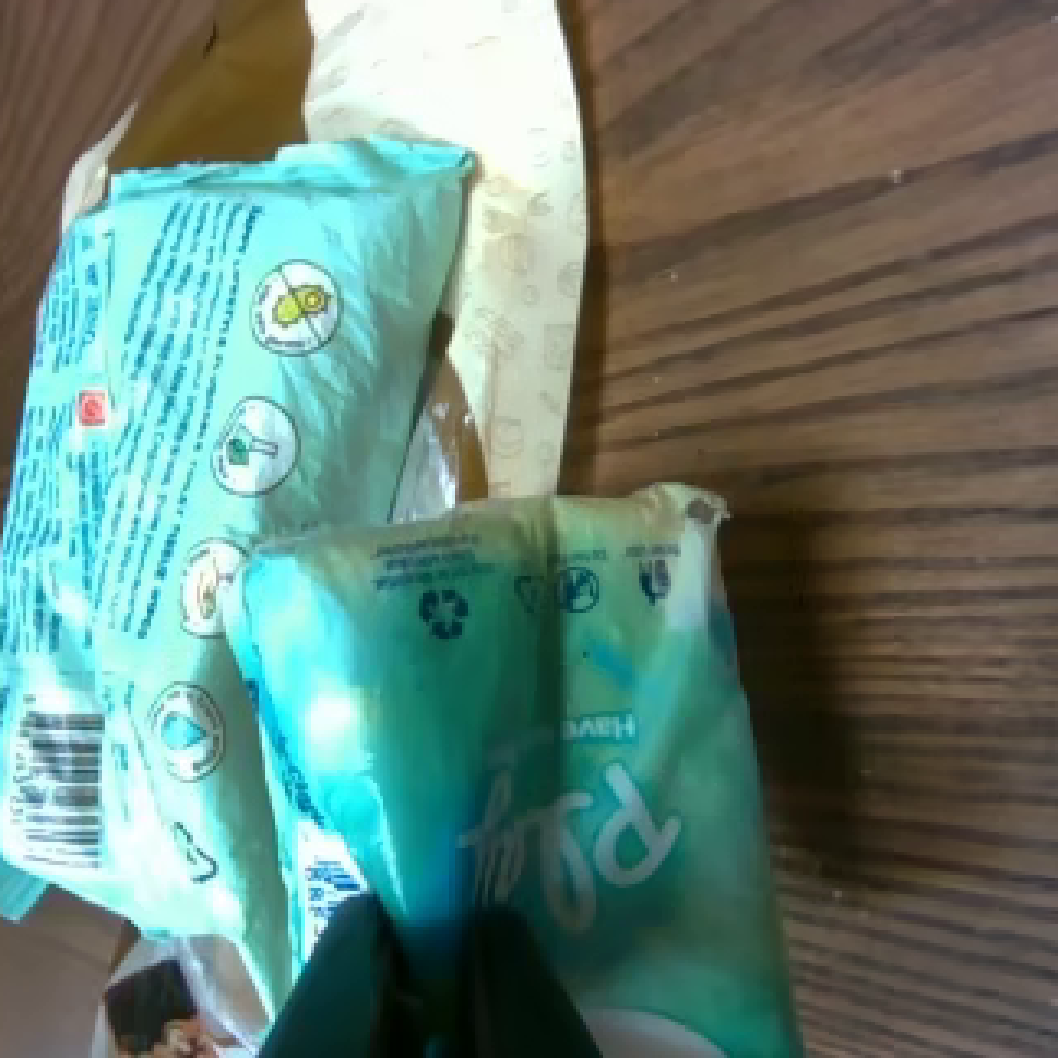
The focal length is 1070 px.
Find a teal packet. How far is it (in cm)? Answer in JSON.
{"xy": [247, 289], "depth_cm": 14.1}
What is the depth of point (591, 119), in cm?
13.8
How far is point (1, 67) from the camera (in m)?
0.279
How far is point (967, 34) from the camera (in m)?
0.103
